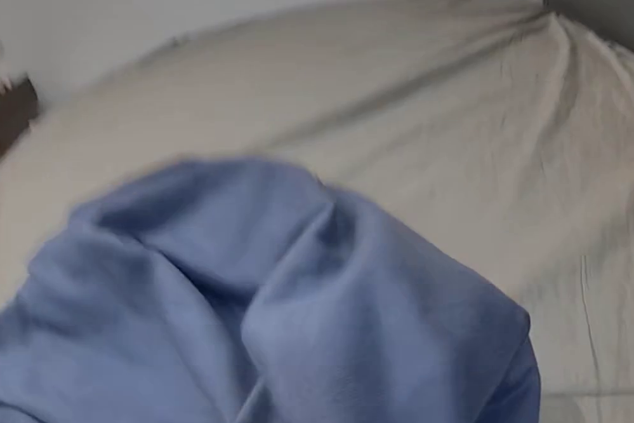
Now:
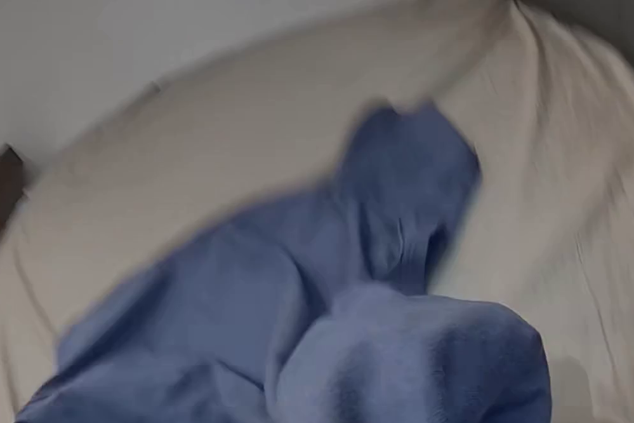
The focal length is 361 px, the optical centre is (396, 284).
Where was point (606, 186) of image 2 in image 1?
[630, 202]
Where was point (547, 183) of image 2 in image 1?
[553, 184]
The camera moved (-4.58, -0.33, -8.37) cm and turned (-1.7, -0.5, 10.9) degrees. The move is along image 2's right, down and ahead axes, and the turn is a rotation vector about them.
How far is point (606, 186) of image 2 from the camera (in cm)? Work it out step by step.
In image 1: (630, 202)
Lens distortion: too large to triangulate
Estimated depth ≈ 30.7 cm
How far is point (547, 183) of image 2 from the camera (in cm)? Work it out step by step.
In image 1: (553, 184)
Lens distortion: too large to triangulate
Estimated depth ≈ 32.5 cm
